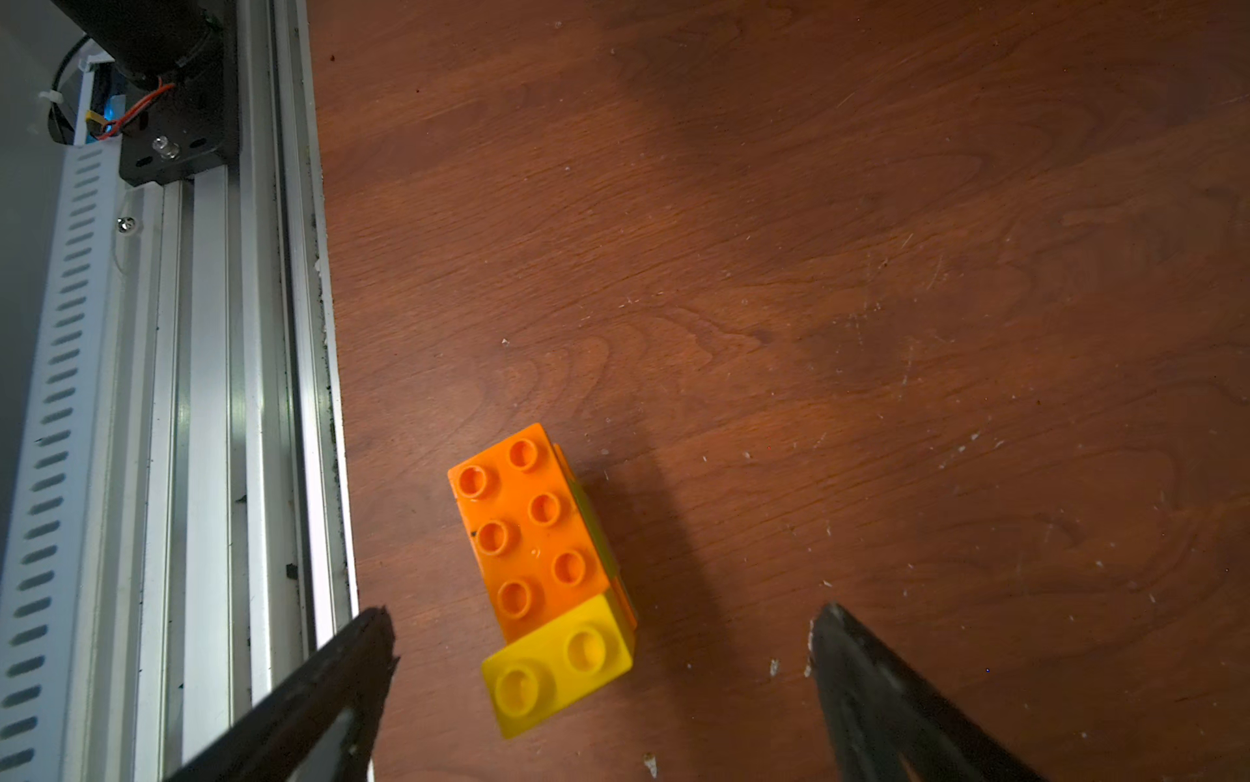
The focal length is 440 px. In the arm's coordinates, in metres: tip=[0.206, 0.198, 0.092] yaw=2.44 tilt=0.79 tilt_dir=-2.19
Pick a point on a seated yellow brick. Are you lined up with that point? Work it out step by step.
Seated yellow brick: pixel (557, 663)
Going straight down, the gripper lands at: (611, 622)
Offset right in the picture ~ -0.014 m
Offset up in the picture ~ -0.009 m
Picture right, in the arm's axes = (cos(yaw), sin(yaw)) = (cos(2.44), sin(2.44)) = (-0.764, 0.645)
Picture up, in the arm's axes = (-sin(yaw), cos(yaw)) = (-0.645, -0.764)
Move = offset right * picture right + offset up * picture up = -0.014 * (-0.764, 0.645) + (-0.009) * (-0.645, -0.764) = (0.017, -0.002) m
Goal = tip + move = (0.206, 0.198) + (0.017, -0.002) = (0.223, 0.196) m
Length of the move = sqrt(0.017**2 + (-0.002)**2) = 0.017 m
Lined up (within 0.02 m)? 0.017 < 0.02, so yes
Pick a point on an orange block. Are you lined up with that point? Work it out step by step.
Orange block: pixel (544, 563)
Going straight down, the gripper lands at: (611, 622)
Offset right in the picture ~ -0.020 m
Offset up in the picture ~ 0.012 m
Picture right, in the arm's axes = (cos(yaw), sin(yaw)) = (cos(2.44), sin(2.44)) = (-0.764, 0.645)
Picture up, in the arm's axes = (-sin(yaw), cos(yaw)) = (-0.645, -0.764)
Move = offset right * picture right + offset up * picture up = -0.020 * (-0.764, 0.645) + 0.012 * (-0.645, -0.764) = (0.008, -0.022) m
Goal = tip + move = (0.206, 0.198) + (0.008, -0.022) = (0.214, 0.176) m
Length of the move = sqrt(0.008**2 + (-0.022)**2) = 0.023 m
Lined up (within 0.02 m)? 0.023 >= 0.02, so no
